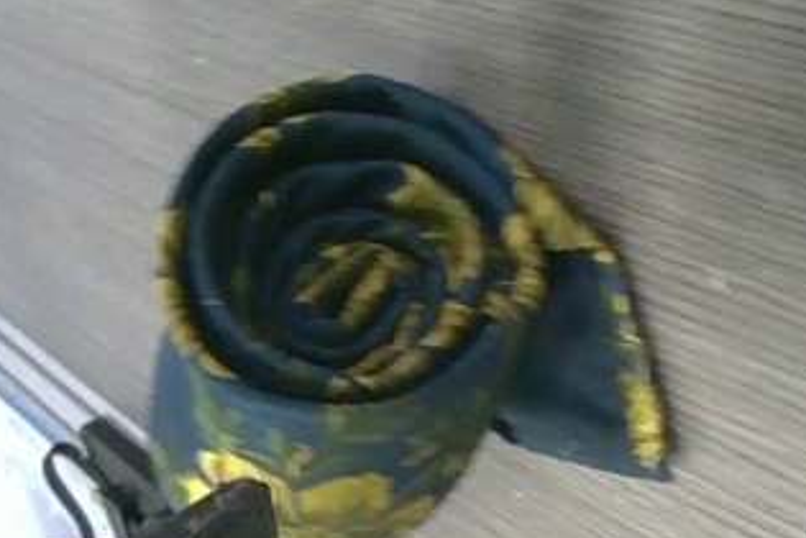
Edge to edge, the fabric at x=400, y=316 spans 3.3 inches.
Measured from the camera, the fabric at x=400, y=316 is 8.3 inches away.
